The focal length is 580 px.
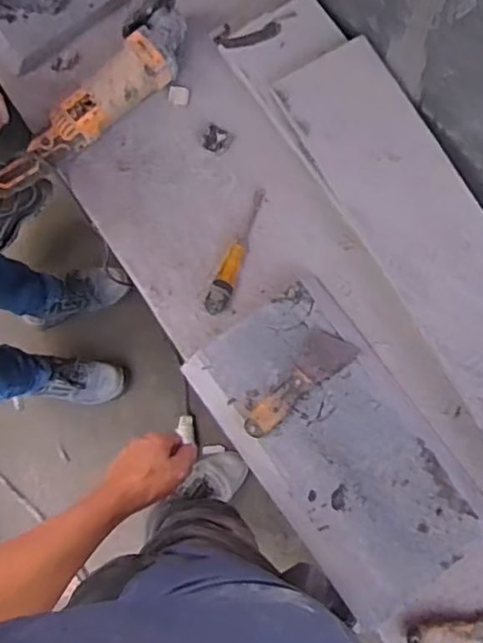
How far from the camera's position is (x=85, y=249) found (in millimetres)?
1731

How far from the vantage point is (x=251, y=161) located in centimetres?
87.1

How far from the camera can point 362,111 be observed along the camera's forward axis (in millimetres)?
795

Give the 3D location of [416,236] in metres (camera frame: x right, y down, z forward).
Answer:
(0.222, -0.108, 0.736)

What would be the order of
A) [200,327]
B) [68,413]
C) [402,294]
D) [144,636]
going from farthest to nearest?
[68,413] → [200,327] → [402,294] → [144,636]

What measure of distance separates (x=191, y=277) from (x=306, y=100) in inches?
11.33

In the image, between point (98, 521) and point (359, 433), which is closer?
point (98, 521)

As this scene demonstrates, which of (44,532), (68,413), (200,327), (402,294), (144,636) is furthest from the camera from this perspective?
(68,413)

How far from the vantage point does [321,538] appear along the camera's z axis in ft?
2.357

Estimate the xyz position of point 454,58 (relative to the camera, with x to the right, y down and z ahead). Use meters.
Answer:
(0.245, -0.302, 0.676)

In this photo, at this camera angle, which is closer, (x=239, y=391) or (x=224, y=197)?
(x=239, y=391)

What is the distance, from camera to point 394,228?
0.745m

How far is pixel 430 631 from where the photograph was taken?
2.258 ft

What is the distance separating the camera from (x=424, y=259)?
2.371ft

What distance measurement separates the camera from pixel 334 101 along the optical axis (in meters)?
0.799

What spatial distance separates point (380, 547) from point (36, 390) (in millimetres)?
1053

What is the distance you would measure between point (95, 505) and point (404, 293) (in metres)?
0.435

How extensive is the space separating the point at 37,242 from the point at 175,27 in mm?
906

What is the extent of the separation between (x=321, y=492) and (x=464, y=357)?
24.4 centimetres

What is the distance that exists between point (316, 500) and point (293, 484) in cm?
3.4

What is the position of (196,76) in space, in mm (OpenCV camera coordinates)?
(-68, -374, 915)

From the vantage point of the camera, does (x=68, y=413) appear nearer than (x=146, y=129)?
No

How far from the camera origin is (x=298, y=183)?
2.782 feet
